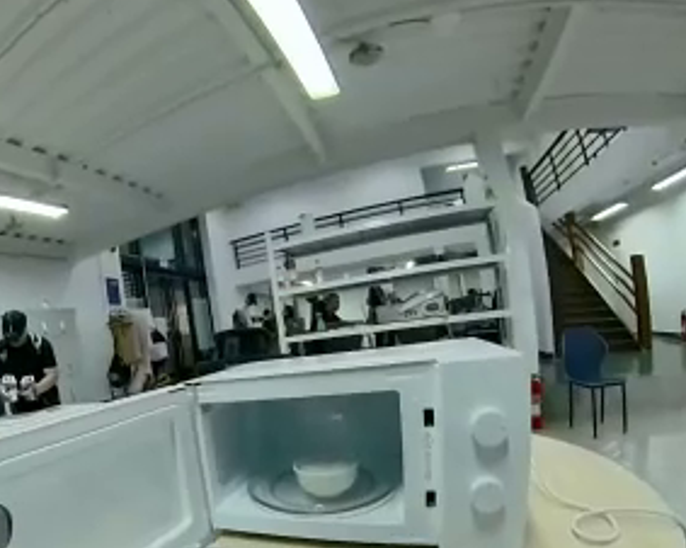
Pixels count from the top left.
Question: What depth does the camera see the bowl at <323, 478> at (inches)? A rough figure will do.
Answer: Roughly 19 in from the viewpoint.

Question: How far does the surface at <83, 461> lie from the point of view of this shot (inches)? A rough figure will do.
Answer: The depth is 11 in.

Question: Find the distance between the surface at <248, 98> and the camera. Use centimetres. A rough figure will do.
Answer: About 287 cm from the camera.

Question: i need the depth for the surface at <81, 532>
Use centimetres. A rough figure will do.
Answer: Close to 25 cm.

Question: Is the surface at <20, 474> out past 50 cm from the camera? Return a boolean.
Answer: false

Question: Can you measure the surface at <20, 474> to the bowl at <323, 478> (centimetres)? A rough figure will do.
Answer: About 41 cm, straight-line.

